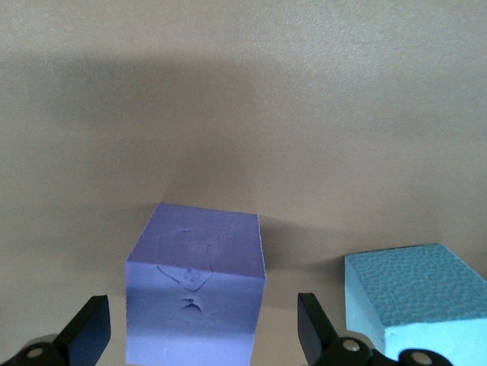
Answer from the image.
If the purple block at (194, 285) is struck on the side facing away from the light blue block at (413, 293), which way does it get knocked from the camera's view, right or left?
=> right
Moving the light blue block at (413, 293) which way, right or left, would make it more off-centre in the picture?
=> right
